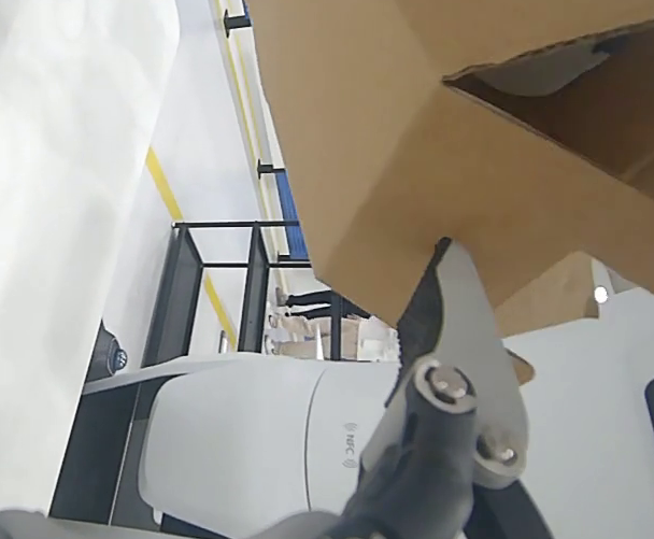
What distance is there between the point at [39, 117] and the point at [196, 291] (centimeters)? Return JSON.
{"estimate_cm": 220.6}

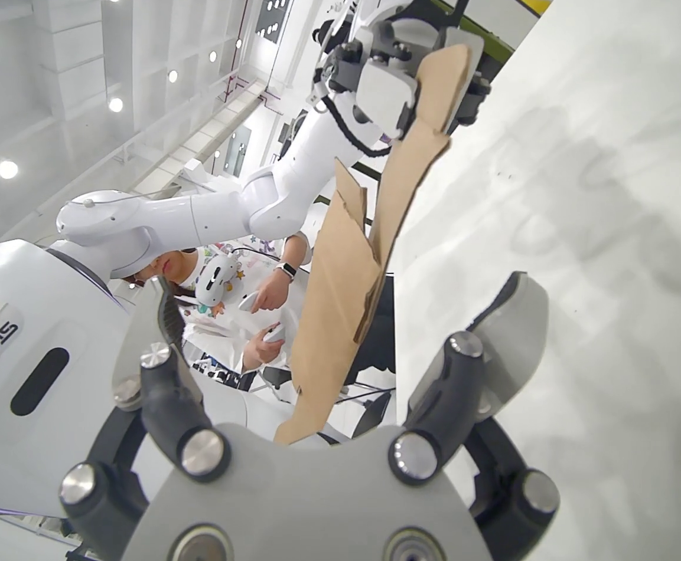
What distance is there between the point at [129, 217] and the point at [233, 5] (centimeters)? Return JSON.
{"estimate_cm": 679.1}

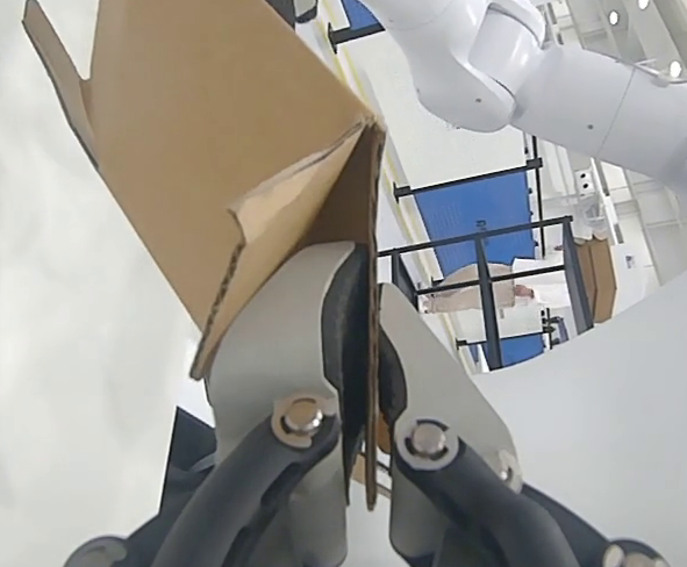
What distance is there between the point at [47, 552] and the point at [19, 110] (centimeters)? Return JSON.
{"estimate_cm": 24.2}

